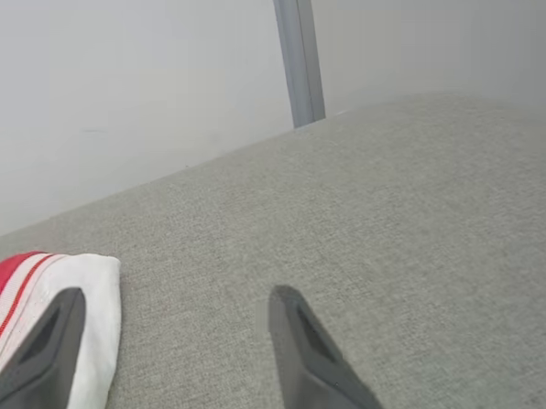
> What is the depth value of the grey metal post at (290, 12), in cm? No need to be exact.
61 cm
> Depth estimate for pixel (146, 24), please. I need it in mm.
506 mm
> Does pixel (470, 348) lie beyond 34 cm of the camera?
No
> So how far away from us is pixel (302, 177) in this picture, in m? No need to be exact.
0.35 m
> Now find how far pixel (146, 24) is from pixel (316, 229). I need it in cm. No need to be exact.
35 cm
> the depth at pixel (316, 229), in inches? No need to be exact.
11 in
